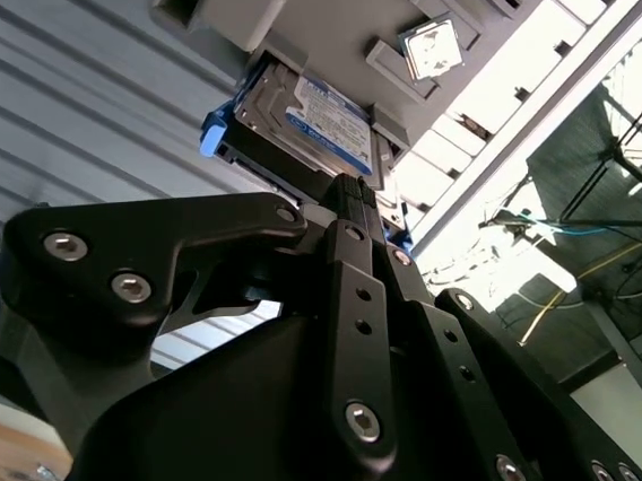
Prompt: Depth reading at the point at (398,5) (cm)? Digits only.
Response: 30.3

Prompt: Are the camera and the point at (133,308) separated by more than 3 cm?
Response: yes

Prompt: How far is the point at (484,113) from me, looking through this camera (cm)? Digits only.
Response: 34.8

Prompt: Camera-to-point at (192,66) range (cm)? Digits only.
Response: 34.0

